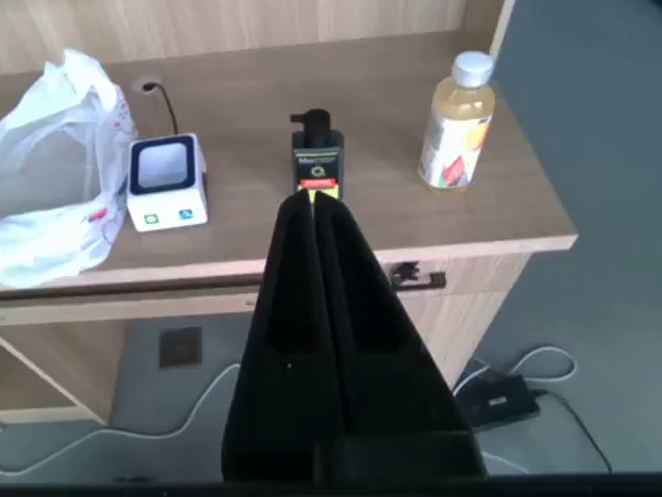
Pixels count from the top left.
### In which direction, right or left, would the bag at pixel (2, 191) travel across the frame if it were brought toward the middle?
right

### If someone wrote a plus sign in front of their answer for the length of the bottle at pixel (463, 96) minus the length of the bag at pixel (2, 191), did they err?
yes

